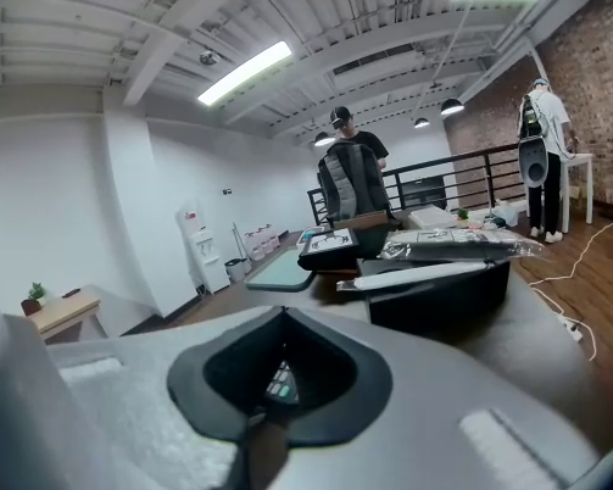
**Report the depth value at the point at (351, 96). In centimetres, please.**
about 323.3 cm

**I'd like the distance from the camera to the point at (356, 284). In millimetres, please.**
about 314 mm

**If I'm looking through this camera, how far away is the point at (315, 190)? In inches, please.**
about 120.2 in

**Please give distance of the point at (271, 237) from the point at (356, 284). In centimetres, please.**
about 349.8 cm

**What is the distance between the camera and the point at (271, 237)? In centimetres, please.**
about 371.0 cm

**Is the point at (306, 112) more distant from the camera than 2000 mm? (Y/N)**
Y

